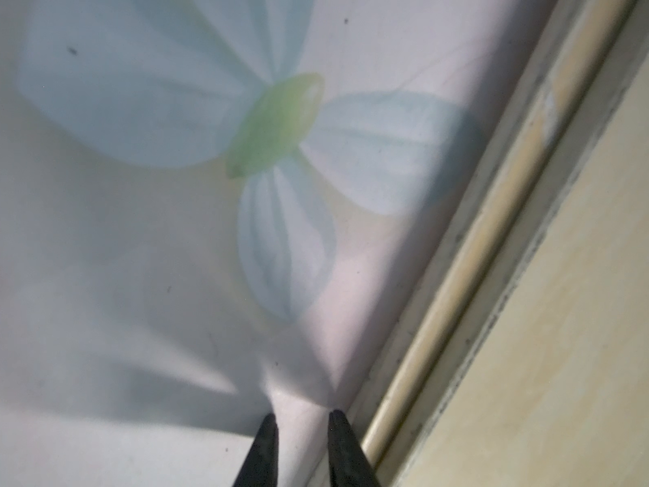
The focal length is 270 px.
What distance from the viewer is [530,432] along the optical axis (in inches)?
4.74

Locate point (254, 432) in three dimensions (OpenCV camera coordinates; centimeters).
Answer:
(-2.5, 6.2, 9.1)

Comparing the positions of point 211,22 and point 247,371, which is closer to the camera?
point 211,22

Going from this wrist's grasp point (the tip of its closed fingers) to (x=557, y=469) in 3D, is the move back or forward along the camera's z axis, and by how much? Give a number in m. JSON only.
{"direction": "forward", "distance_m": 0.045}

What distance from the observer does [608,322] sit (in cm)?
11.0

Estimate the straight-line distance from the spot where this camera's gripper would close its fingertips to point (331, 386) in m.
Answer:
0.013

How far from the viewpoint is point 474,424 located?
109mm

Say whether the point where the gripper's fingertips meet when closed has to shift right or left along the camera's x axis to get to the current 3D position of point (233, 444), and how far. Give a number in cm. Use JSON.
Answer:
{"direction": "left", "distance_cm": 2.5}

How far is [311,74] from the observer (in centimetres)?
7.2

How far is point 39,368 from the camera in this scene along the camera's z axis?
0.064 meters

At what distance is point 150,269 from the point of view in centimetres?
6.8

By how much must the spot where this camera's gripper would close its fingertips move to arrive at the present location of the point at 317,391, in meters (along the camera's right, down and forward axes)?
(0.005, -0.005, 0.005)

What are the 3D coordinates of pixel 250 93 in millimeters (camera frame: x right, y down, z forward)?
(-19, -34, 68)

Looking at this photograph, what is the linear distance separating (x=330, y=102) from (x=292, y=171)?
0.019m

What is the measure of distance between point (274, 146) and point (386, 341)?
0.074m

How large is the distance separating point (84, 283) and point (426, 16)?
4.34 inches

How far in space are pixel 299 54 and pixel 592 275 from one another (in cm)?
11.7

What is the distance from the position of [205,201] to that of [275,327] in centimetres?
4.1

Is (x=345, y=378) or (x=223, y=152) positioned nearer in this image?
(x=223, y=152)

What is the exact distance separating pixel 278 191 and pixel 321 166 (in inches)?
0.56

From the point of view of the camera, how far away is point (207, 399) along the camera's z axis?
0.269 feet

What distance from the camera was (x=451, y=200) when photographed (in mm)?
96

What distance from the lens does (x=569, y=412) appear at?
4.81 inches

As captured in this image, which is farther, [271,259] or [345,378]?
[345,378]

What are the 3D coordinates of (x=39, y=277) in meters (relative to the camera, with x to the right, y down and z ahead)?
(-0.068, 0.007, 0.060)
